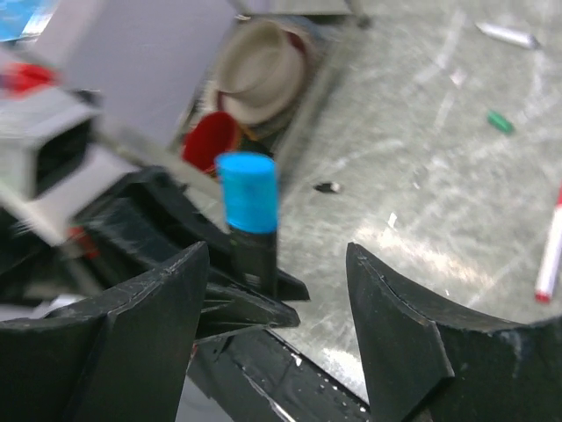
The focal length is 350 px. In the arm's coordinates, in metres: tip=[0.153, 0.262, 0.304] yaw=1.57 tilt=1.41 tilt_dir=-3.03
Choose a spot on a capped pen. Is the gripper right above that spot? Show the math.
Capped pen: at (249, 204)
Where the gripper would land: (445, 338)
Gap right in the image: about -0.006 m
Gap up in the image: about 0.021 m
Image right, in the arm's axes = (cos(yaw), sin(yaw)) = (cos(1.57), sin(1.57)) = (0.001, 1.000)
Image up, in the arm's axes = (-sin(yaw), cos(yaw)) = (-1.000, 0.001)
Move = gap right * image right + gap up * image up = -0.006 * (0.001, 1.000) + 0.021 * (-1.000, 0.001) = (-0.021, -0.006) m
Target = tip + move = (0.153, 0.262) + (-0.021, -0.006) = (0.132, 0.256) m
Distance to move = sqrt((-0.021)^2 + (-0.006)^2) = 0.022 m
Lined up (within 0.02 m)? 0.022 >= 0.02, so no
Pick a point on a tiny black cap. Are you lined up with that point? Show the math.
Tiny black cap: at (328, 186)
Where the gripper would land: (445, 338)
Gap right in the image: about -0.115 m
Gap up in the image: about 0.218 m
Image right, in the arm's axes = (cos(yaw), sin(yaw)) = (cos(1.57), sin(1.57)) = (0.001, 1.000)
Image up, in the arm's axes = (-sin(yaw), cos(yaw)) = (-1.000, 0.001)
Move = gap right * image right + gap up * image up = -0.115 * (0.001, 1.000) + 0.218 * (-1.000, 0.001) = (-0.218, -0.115) m
Target = tip + move = (0.153, 0.262) + (-0.218, -0.115) = (-0.065, 0.147) m
Distance to move = sqrt((-0.218)^2 + (-0.115)^2) = 0.246 m
Lined up (within 0.02 m)? 0.246 >= 0.02, so no
